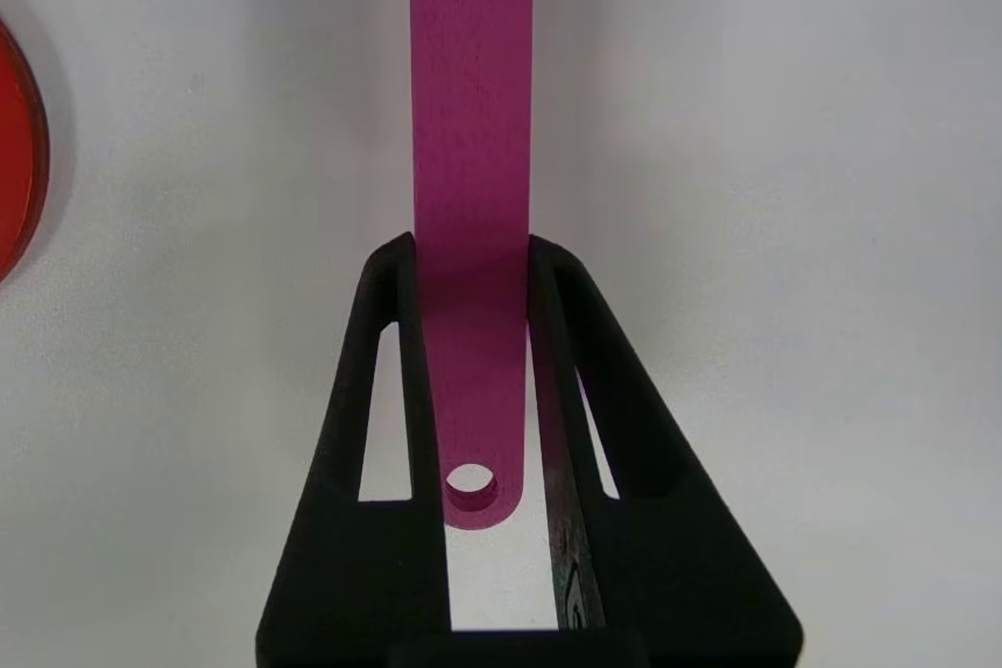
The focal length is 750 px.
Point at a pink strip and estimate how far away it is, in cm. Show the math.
Pixel: (458, 160)
Edges: (415, 204), (528, 204)
Size in pixels = 528 − 415 = 113 px
True size ≈ 1.7 cm
Depth = focal length × true size / size in pixels = 750 × 1.7 / 113 = 11.3 cm
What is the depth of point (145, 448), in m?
0.15
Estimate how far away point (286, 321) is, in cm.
14.9
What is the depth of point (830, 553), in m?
0.17
